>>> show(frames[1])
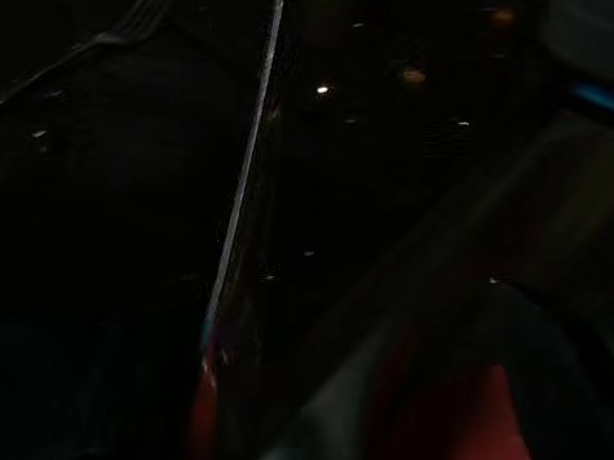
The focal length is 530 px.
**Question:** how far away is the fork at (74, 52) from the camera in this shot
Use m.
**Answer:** 0.270 meters

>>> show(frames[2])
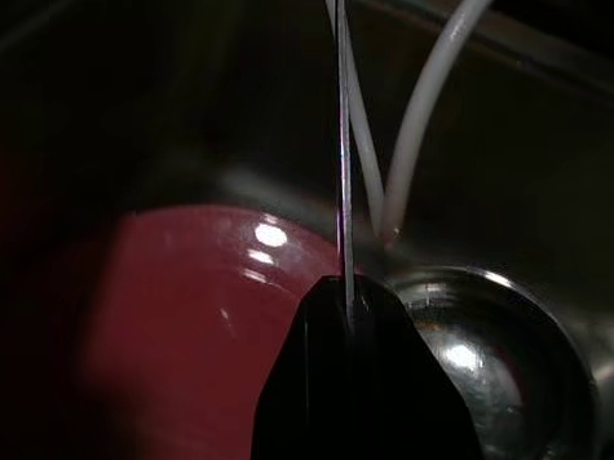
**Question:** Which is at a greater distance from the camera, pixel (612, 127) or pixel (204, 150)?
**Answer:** pixel (204, 150)

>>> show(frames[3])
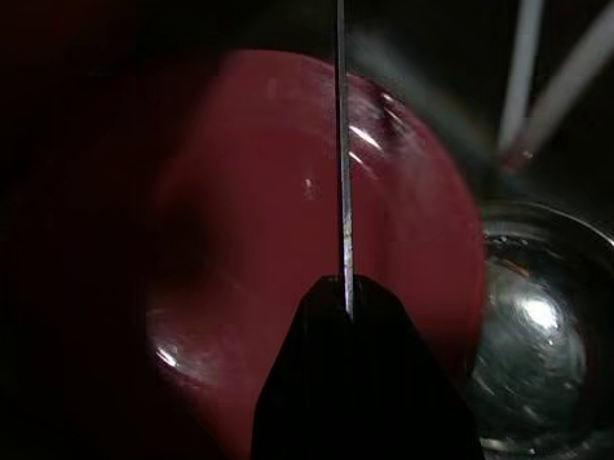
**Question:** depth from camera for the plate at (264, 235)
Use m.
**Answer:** 0.231 meters

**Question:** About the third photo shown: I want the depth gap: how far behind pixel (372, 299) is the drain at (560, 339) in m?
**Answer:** 0.237 meters

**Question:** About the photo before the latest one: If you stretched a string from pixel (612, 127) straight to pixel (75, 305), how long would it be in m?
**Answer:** 0.335 meters

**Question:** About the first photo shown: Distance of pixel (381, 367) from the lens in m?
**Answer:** 0.184 meters

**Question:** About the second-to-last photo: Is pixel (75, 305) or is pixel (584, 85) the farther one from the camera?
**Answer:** pixel (584, 85)

